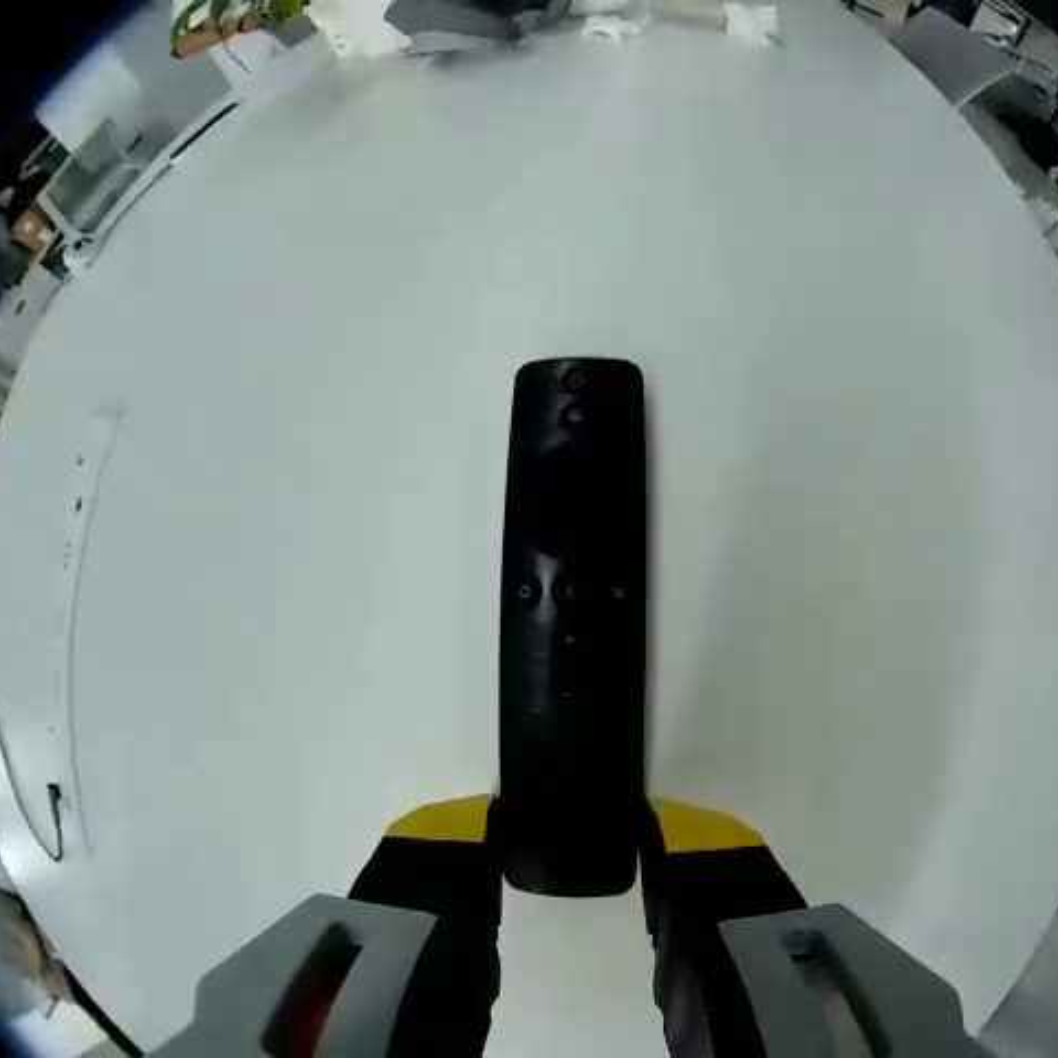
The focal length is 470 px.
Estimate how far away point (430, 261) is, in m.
0.15
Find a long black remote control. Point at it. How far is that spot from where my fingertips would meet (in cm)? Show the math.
Where the fingertips would meet: pixel (573, 750), depth ≈ 12.4 cm
Long black remote control: pixel (569, 816), depth ≈ 10.1 cm
Forward = object depth − fingertip depth = 10.1 − 12.4 = -2.3 cm
Right of the fingertips ≈ -0.1 cm
Down from the fingertips ≈ 0.9 cm
Straight-line distance = √(forward² + right² + down²) = √((-2.3)² + (-0.1)² + 0.9²) = 2.5 cm
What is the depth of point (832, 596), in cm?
12.3
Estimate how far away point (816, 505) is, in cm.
12.7
